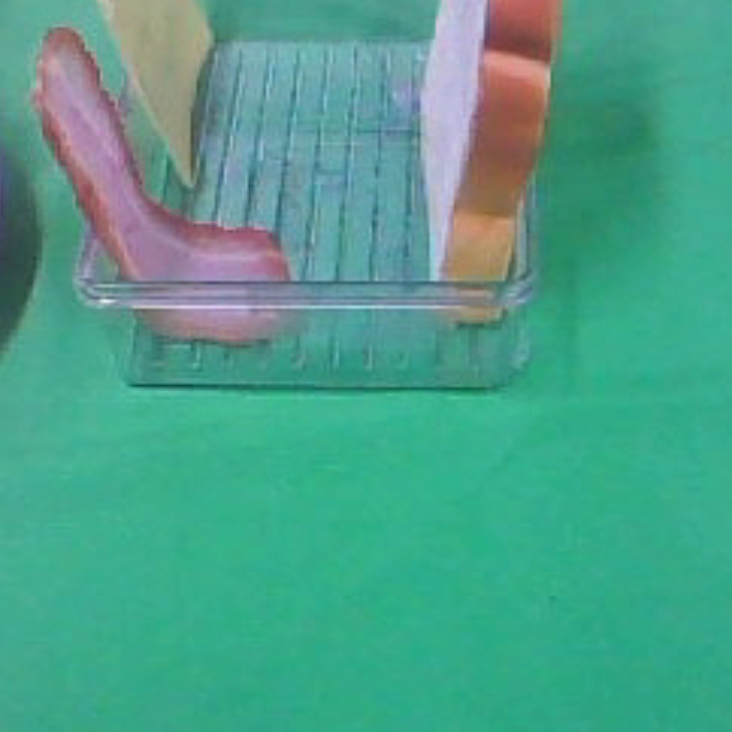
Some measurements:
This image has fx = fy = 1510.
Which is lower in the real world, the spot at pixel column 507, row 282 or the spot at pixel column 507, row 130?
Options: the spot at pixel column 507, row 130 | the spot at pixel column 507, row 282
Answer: the spot at pixel column 507, row 282
